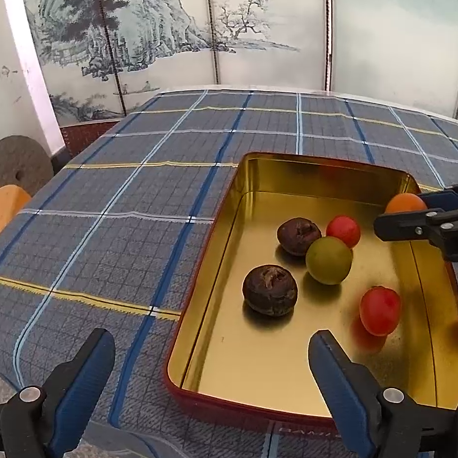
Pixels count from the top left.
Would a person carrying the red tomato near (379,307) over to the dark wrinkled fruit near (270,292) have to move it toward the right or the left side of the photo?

left

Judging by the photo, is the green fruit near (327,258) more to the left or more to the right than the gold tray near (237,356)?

right

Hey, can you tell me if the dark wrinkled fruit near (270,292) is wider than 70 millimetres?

Nope.

